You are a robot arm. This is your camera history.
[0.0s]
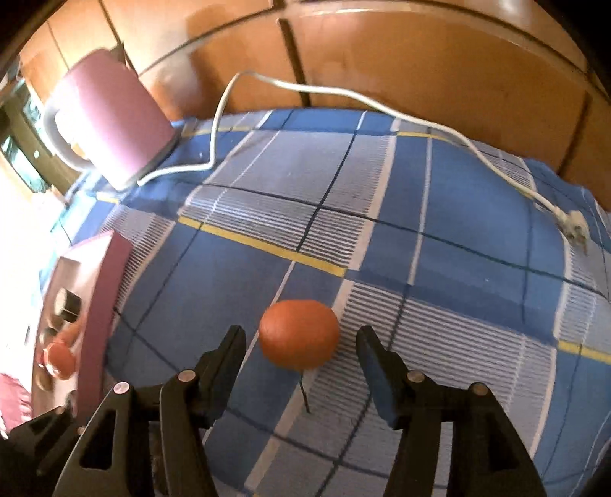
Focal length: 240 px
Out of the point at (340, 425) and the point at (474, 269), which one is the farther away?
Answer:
point at (474, 269)
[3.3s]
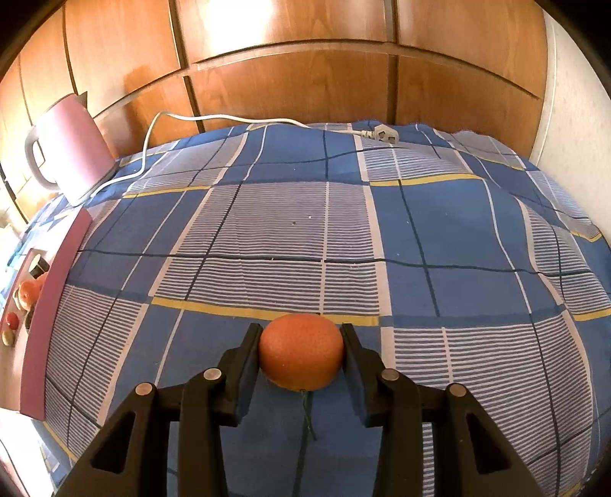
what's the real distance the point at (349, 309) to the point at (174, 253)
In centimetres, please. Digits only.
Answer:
15.3
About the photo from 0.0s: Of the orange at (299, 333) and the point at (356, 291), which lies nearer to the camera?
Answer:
orange at (299, 333)
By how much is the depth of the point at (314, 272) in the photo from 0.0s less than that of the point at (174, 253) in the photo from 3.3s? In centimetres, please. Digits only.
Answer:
3.4
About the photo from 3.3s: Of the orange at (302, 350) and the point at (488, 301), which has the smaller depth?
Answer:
orange at (302, 350)
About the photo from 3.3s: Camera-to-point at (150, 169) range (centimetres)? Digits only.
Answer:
32.3
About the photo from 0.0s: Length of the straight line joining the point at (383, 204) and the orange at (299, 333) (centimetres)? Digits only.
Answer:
12.0
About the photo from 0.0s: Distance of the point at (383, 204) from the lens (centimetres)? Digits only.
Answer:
16.7
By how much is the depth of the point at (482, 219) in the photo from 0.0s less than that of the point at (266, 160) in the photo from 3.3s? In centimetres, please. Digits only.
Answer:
14.1
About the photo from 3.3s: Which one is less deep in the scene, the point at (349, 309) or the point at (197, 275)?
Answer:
point at (349, 309)
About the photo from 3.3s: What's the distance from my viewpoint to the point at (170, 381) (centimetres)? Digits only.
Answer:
11.4
